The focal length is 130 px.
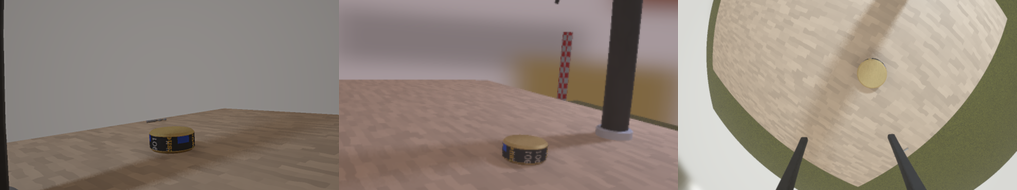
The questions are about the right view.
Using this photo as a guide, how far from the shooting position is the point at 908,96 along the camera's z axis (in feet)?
1.215

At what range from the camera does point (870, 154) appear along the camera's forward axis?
1.653 feet

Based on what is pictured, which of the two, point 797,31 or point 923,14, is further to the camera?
point 797,31

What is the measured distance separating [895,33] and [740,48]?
735 mm

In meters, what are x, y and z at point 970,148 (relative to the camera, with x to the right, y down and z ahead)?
(1.918, 0.841, 1.182)

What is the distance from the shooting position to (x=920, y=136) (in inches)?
16.28

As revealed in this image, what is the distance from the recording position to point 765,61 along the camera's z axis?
0.460 meters

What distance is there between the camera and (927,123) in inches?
15.24

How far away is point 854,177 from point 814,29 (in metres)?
0.739

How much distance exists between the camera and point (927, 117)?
0.379 m

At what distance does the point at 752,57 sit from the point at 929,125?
0.817 m

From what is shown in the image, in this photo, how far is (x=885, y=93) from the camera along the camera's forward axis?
1.274 ft

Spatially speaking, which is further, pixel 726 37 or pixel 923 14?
pixel 726 37

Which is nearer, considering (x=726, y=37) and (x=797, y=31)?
(x=797, y=31)

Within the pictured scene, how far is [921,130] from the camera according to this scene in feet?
1.321

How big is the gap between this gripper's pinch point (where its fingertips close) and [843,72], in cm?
30.9

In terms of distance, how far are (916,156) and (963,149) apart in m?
0.823

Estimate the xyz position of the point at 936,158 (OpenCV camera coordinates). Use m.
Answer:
(1.324, 0.939, 1.386)

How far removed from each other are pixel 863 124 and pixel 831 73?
0.215 meters

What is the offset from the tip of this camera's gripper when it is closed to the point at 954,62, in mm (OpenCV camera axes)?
(334, -140, 180)

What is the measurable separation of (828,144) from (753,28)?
64.5 cm

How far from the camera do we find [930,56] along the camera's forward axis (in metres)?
0.306

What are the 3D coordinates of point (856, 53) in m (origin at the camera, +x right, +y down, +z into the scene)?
(0.026, -0.125, 0.362)

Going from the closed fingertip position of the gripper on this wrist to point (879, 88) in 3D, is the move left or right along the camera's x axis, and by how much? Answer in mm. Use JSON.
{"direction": "right", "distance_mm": 101}
